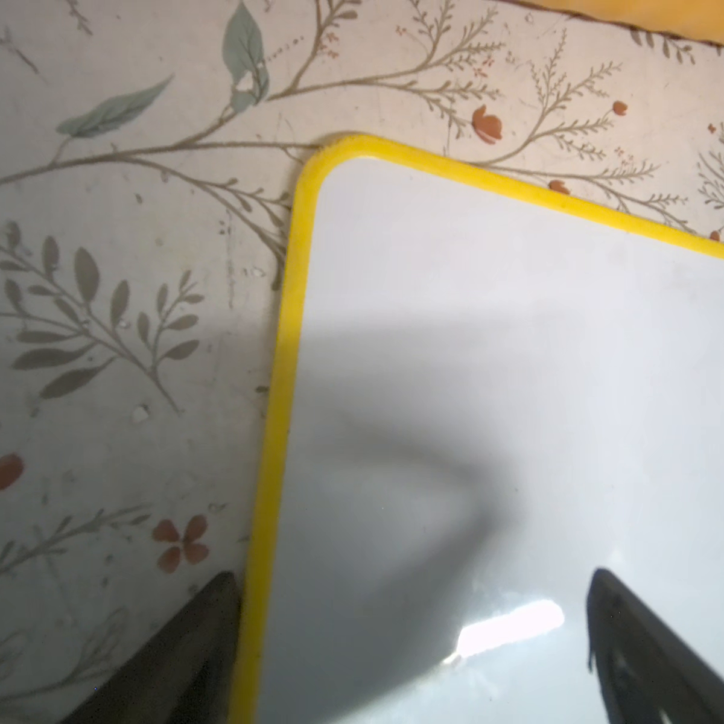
Operator check: the whiteboard at column 566, row 390 left or right of TCP?
Right.
Tell me the along-axis distance from the gripper's tips to the whiteboard at column 566, row 390.
4.8cm.
Self-check: in my camera frame, up or down to aim at the whiteboard at column 566, row 390?
Up.
